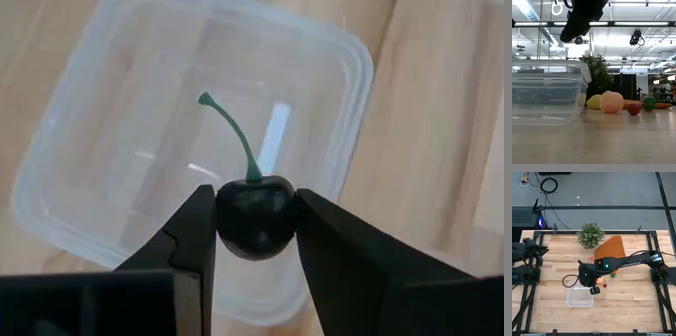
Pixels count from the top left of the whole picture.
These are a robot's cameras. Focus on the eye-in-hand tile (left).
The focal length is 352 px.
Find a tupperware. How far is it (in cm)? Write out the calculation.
Pixel: (201, 142)
Endpoints: (53, 93), (343, 186)
Size in the image = √((343 − 53)² + (186 − 93)²) = 305 px
Real size ≈ 23.3 cm
Depth = focal length × real size ÷ size in the image = 352 × 23.3 ÷ 305 = 26.9 cm
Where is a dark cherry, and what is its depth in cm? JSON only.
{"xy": [255, 216], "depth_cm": 10.3}
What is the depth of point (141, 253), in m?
0.066
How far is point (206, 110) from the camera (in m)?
0.267
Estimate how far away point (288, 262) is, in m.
0.244
